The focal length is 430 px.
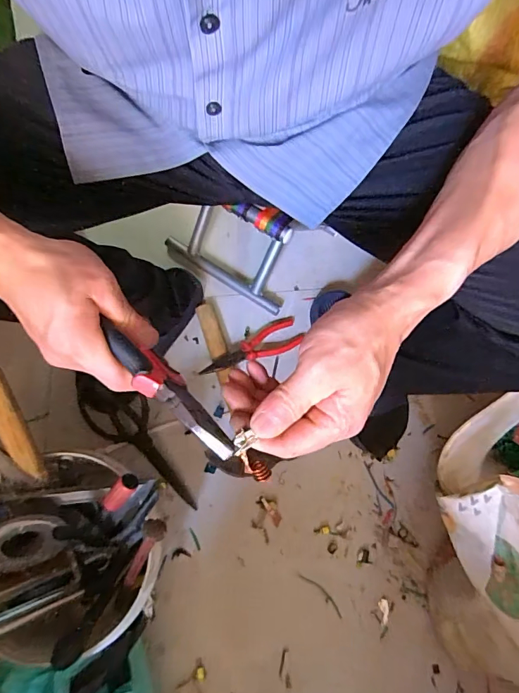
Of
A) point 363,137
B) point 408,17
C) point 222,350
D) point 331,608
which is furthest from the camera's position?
point 222,350

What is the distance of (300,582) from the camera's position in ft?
2.073

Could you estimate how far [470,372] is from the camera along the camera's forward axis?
431 mm

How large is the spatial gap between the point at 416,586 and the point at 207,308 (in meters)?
0.544

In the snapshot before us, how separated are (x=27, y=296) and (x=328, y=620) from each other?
0.595 m

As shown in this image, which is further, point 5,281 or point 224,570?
point 224,570

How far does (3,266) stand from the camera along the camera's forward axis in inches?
11.37

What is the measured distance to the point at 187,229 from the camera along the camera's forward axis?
2.612ft

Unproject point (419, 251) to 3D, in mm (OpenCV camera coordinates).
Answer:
(111, -66, 300)

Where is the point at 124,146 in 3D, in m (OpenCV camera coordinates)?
(-0.127, -0.188, 0.406)

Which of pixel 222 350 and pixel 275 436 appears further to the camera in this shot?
pixel 222 350

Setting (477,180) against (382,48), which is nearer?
(382,48)

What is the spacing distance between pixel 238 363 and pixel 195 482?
0.201 m

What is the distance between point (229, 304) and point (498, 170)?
535mm

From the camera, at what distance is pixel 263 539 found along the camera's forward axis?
652 millimetres

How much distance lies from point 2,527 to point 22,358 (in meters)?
0.335

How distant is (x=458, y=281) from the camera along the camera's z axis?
0.954 feet

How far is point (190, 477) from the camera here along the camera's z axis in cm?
67.7

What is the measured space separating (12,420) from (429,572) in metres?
0.602

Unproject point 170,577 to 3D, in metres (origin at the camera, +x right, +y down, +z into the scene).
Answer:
(-0.130, 0.337, 0.629)

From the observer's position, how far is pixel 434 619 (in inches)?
23.44

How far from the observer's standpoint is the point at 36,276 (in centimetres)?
28.5

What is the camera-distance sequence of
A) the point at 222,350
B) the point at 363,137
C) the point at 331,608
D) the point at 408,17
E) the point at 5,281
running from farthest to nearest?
the point at 222,350 → the point at 331,608 → the point at 363,137 → the point at 5,281 → the point at 408,17
